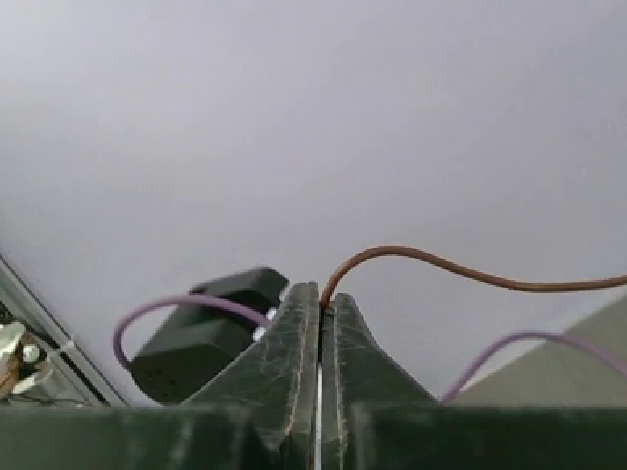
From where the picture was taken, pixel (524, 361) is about 86 centimetres away.
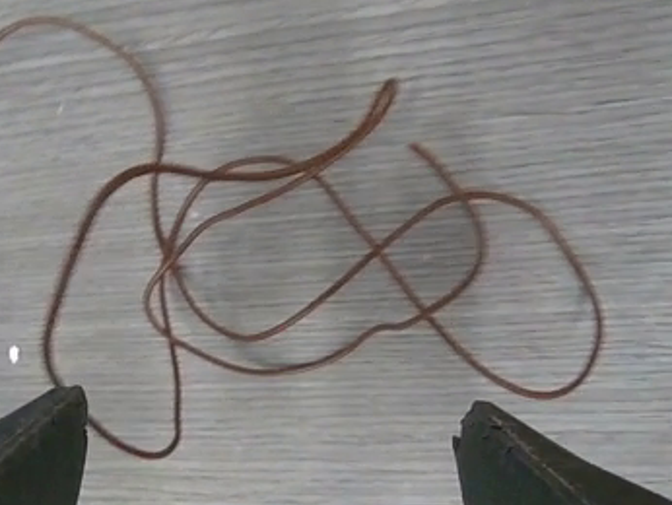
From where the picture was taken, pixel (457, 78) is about 21 centimetres away.
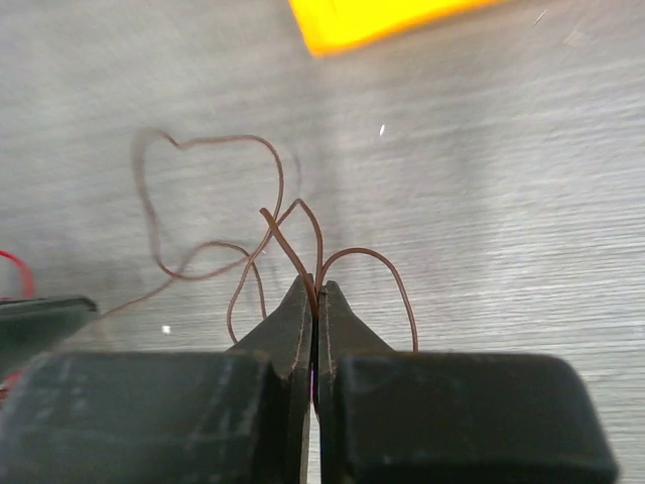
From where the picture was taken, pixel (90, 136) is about 23 centimetres away.
